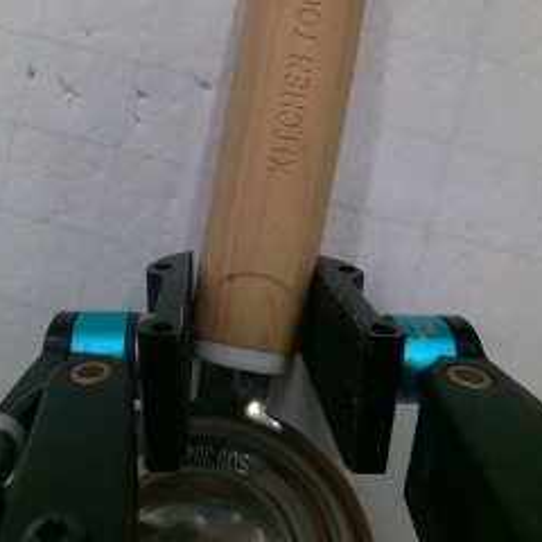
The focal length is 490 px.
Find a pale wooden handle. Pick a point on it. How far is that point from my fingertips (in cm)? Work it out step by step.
Where the fingertips would meet: pixel (247, 298), depth ≈ 11.2 cm
Pale wooden handle: pixel (278, 170), depth ≈ 8.0 cm
Forward = object depth − fingertip depth = 8.0 − 11.2 = -3.2 cm
Right of the fingertips ≈ 0.2 cm
Down from the fingertips ≈ -2.3 cm
Straight-line distance = √(forward² + right² + down²) = √((-3.2)² + 0.2² + (-2.3)²) = 3.9 cm
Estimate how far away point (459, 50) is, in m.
0.107
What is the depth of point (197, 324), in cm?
8.2
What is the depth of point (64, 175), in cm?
10.9
